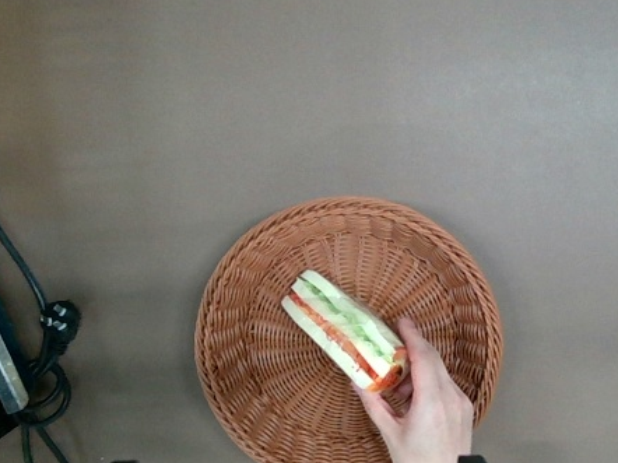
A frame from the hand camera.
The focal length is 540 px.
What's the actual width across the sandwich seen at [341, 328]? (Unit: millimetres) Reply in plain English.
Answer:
Edge to edge, the sandwich seen at [341, 328] spans 51mm.
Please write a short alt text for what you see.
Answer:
A hand holds a filled sandwich over a round wicker basket.
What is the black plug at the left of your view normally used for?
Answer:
It is used to connect an electrical device to a power socket.
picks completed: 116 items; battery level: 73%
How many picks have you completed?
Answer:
116 items
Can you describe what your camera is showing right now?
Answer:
A hand is holding a sandwich with green and red filling inside a round brown wicker basket on a plain greyish-brown surface, with a black cable and plug off to the left.
